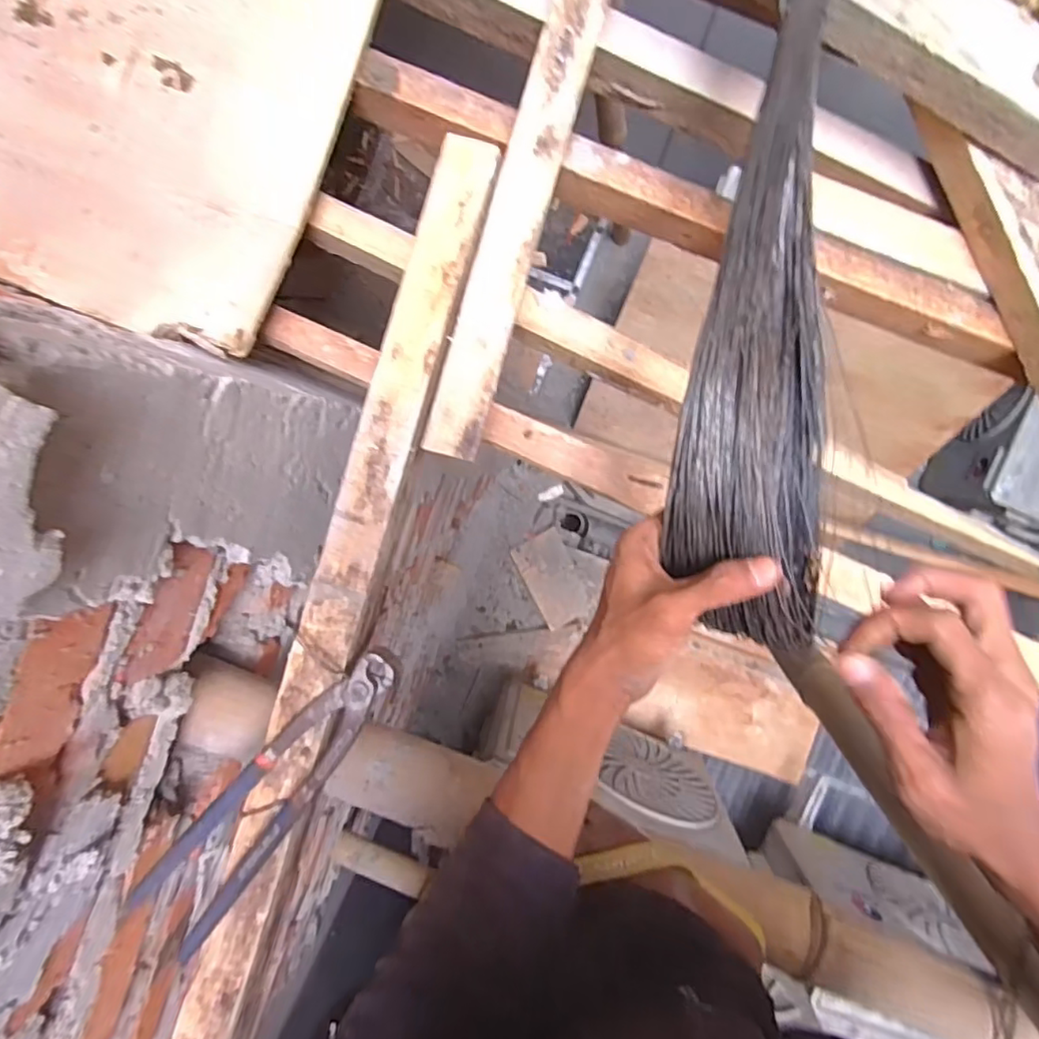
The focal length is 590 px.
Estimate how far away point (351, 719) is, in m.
0.371
